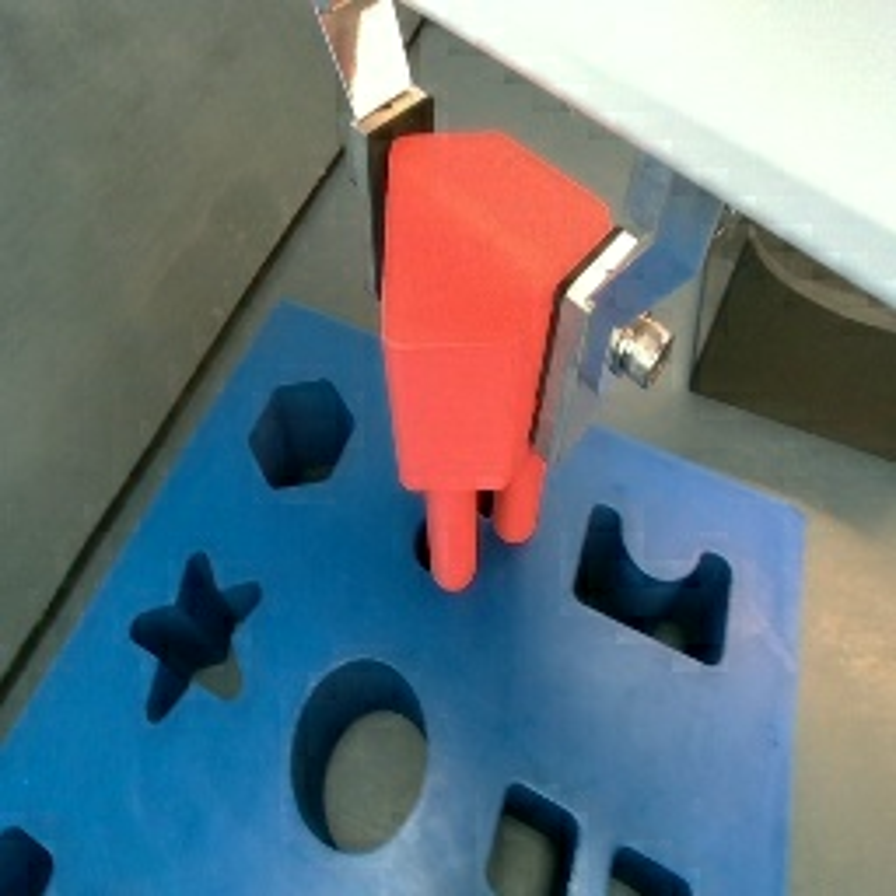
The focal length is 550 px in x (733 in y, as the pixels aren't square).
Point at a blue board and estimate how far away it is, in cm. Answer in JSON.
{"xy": [551, 694], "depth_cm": 17.2}
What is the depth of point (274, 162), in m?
0.345
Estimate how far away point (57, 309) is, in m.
0.247
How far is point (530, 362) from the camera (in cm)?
11.6
